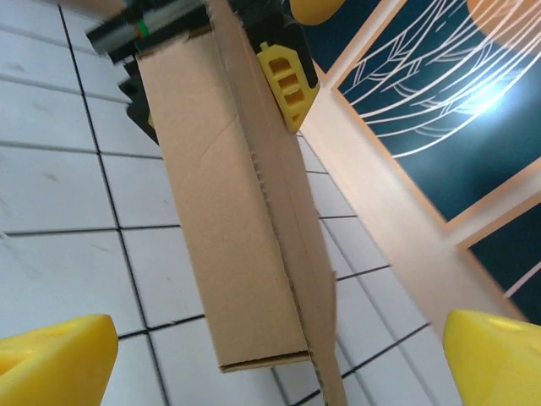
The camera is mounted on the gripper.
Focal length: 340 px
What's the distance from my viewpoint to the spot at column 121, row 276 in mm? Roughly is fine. 283
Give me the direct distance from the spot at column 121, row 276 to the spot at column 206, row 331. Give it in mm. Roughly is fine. 88
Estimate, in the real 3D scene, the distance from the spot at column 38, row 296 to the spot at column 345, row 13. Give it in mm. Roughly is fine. 630
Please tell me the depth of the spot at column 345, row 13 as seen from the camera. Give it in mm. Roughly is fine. 601
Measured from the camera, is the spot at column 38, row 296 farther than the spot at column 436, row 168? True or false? false
